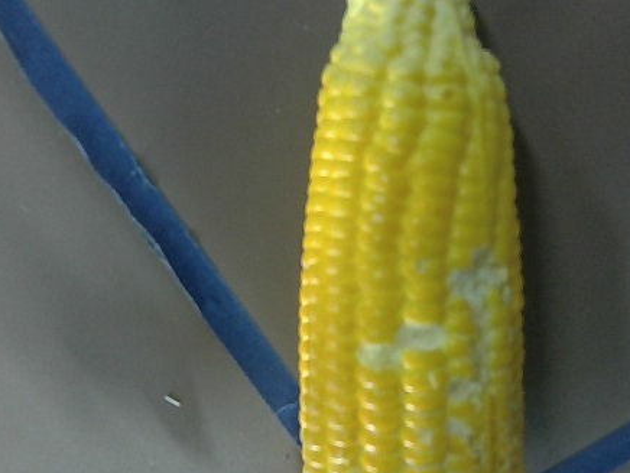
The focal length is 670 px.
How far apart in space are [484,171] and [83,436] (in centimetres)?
12.7

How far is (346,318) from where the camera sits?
0.130m

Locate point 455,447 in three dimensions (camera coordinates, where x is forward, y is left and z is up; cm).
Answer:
(12.8, -2.7, -4.1)

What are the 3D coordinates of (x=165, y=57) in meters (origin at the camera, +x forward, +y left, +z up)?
(0.163, 0.035, 0.042)

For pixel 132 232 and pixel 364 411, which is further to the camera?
pixel 132 232

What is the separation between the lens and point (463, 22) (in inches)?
5.15

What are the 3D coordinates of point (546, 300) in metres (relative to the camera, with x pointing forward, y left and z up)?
(0.170, -0.060, -0.016)

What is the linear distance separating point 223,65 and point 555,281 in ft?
0.323

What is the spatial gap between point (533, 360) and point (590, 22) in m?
0.085

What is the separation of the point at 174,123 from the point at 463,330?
0.086m

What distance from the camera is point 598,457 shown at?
0.177 m

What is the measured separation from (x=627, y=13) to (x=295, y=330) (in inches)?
4.38

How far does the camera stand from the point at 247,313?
173 millimetres

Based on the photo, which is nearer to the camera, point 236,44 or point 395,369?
point 395,369

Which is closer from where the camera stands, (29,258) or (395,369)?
(395,369)

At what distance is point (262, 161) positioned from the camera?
0.545 feet

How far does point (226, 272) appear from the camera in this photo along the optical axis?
0.171m

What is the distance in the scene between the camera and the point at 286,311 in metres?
0.173

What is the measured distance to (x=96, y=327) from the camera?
0.175 m

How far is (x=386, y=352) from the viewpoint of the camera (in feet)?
0.415

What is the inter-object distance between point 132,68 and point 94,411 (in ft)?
0.292
